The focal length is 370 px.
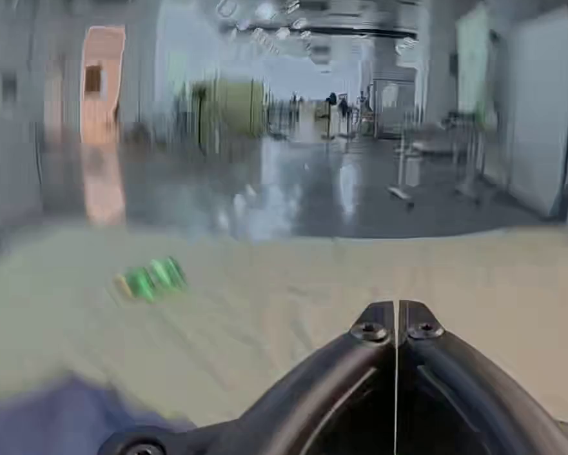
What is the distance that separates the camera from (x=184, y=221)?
2.955m

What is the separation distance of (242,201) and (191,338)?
2900 mm

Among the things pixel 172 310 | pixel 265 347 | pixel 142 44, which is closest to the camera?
pixel 265 347

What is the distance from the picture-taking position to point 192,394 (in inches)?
22.57

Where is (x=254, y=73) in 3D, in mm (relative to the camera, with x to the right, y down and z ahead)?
(-702, -3000, 6978)

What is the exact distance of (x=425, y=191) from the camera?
388.5cm

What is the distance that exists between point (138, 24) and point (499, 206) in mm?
7018

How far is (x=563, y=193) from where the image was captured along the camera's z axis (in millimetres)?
2424

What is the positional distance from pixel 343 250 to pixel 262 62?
663.3 cm

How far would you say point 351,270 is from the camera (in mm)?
1025

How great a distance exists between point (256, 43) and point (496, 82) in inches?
193.42

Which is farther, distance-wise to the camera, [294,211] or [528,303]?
[294,211]

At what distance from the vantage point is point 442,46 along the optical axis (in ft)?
17.085

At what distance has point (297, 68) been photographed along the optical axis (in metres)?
6.870

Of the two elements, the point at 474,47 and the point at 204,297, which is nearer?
the point at 204,297

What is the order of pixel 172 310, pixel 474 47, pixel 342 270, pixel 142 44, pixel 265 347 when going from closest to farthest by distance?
pixel 265 347
pixel 172 310
pixel 342 270
pixel 474 47
pixel 142 44

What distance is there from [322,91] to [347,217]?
4.591m

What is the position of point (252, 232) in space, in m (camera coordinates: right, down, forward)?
(-0.234, 0.042, 2.748)

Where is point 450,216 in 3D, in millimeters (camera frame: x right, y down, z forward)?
(1449, -63, 3012)

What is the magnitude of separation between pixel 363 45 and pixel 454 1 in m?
2.120

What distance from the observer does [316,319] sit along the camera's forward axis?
0.796 metres

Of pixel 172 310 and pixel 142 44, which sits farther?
pixel 142 44

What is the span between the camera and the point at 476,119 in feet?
11.860
